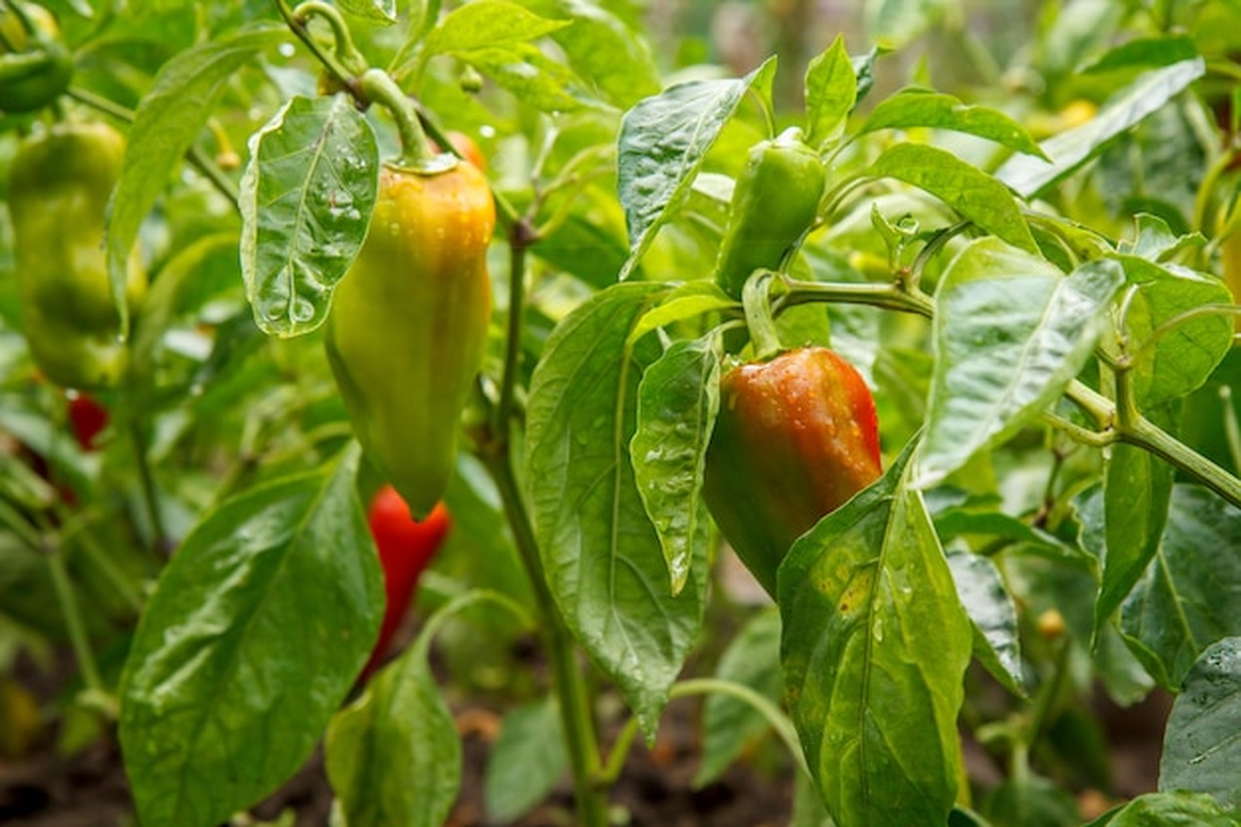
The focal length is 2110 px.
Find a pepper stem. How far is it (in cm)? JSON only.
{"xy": [405, 125], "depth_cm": 69.1}
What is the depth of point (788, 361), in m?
0.630
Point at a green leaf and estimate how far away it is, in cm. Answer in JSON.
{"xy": [605, 504], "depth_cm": 69.1}
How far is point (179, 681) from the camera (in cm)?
80.0
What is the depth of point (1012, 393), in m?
0.525
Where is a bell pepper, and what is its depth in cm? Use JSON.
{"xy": [417, 326], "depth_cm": 69.8}
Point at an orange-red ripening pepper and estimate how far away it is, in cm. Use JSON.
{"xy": [788, 451], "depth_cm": 63.2}
